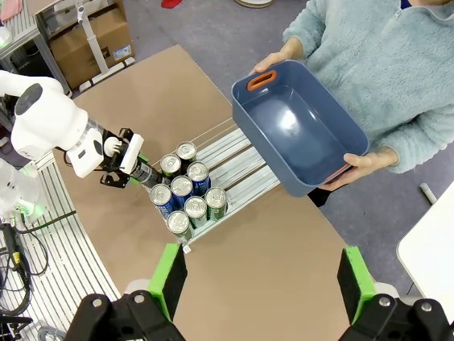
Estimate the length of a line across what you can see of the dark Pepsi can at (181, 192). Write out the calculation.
True size: about 4.8 cm
Opposite edges: (171, 192), (191, 192)
Size in the image = 191 - 171 = 20 px
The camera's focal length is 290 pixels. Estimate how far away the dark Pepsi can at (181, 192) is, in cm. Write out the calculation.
Depth = focal length * true size / size in the image = 290 * 4.8 / 20 = 69.6 cm
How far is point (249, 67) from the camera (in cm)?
214.3
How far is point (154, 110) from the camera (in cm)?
89.4
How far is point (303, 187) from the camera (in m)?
0.56
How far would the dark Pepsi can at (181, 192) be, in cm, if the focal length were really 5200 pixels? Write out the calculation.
Depth = focal length * true size / size in the image = 5200 * 4.8 / 20 = 1248.0 cm
